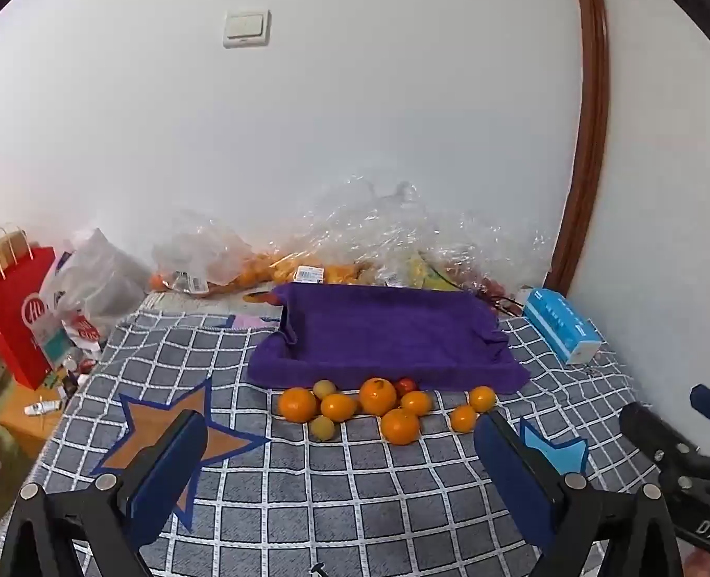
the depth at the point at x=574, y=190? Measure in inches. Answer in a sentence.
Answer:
The point at x=574, y=190 lies at roughly 25.8 in from the camera.
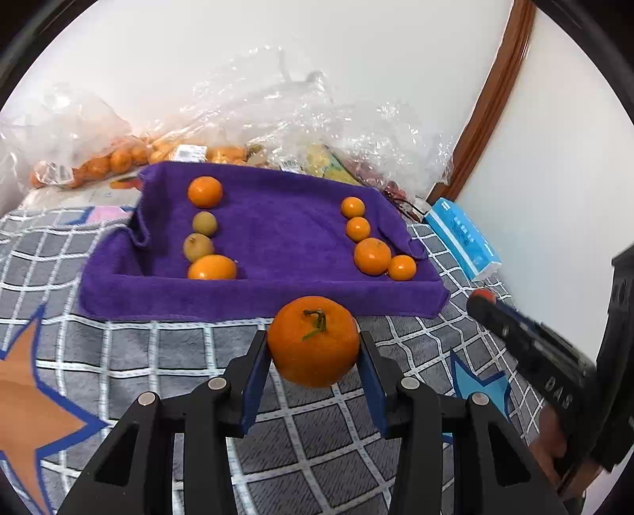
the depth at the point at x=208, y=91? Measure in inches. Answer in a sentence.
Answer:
The point at x=208, y=91 lies at roughly 10.3 in from the camera.
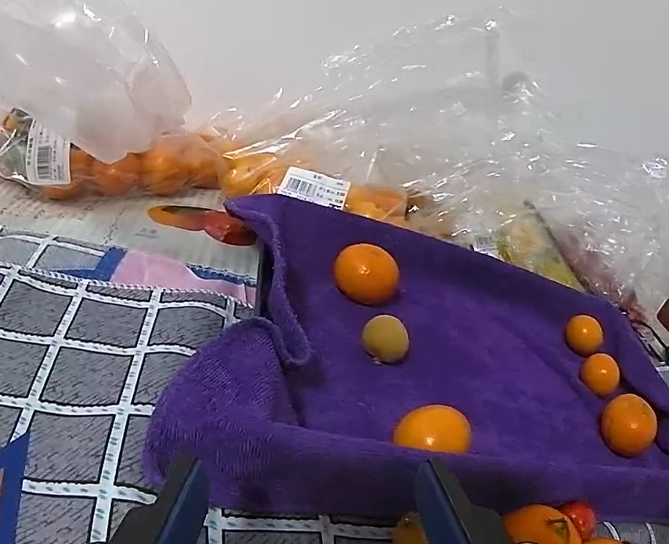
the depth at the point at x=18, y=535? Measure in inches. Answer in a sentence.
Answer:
The point at x=18, y=535 lies at roughly 3.9 in from the camera.
